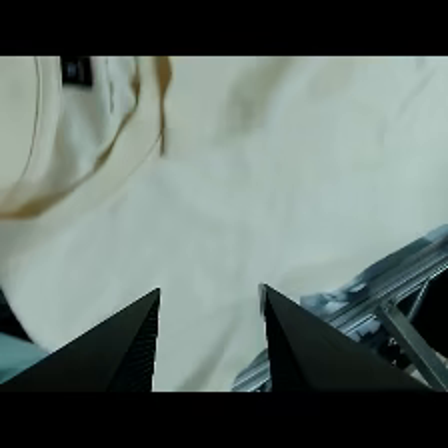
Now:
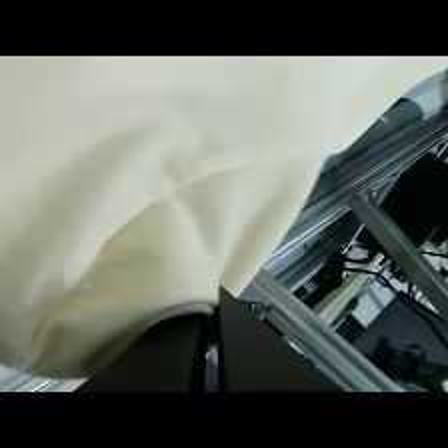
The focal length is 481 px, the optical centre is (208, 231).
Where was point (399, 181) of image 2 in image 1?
[434, 285]
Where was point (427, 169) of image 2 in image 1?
out of view
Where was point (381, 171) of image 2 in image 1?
[407, 282]
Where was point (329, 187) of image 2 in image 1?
[359, 298]
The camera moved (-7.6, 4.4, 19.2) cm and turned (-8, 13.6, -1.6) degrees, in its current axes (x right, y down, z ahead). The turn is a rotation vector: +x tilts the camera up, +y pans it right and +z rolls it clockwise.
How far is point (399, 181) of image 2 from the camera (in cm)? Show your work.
Same point in image 1: (434, 285)
Lens distortion: small
Without the rotation = (434, 285) rotated by (8, -13.6, 1.6) degrees = (305, 220)
Disparity in x = 305 - 399 = -94 px
Pixels from centre = 305 - 208 = 97 px
Depth = (focal length * move right - pixels from centre * move ahead) / disparity = (481 * (-7.6) - 97 * 19.2) / (-94) = (-3655.6 - 1862.4) / (-94) = -5518 / (-94) = 58.7 cm
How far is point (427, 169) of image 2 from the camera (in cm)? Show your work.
Same point in image 1: out of view, so can't triangulate
Depth by eye ≈ 59.6 cm
